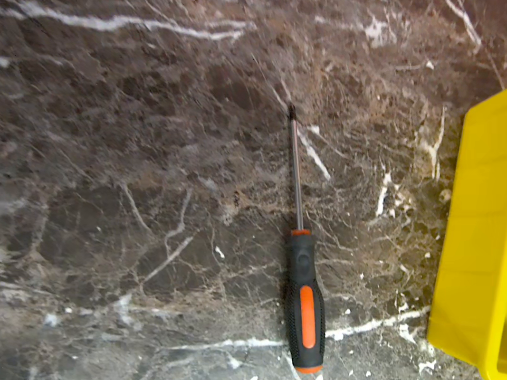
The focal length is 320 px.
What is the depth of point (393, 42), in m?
0.304
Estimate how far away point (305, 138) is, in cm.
27.1
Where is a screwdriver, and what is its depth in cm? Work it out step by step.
Pixel: (304, 300)
Edge pixels: (290, 103), (309, 373)
Span in the image = sqrt((309 - 290)**2 + (373 - 103)**2) = 271 px
Actual span ~ 19.9 cm
Depth = focal length * actual span / span in the image = 320 * 19.9 / 271 = 23.5 cm
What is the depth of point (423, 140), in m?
0.306
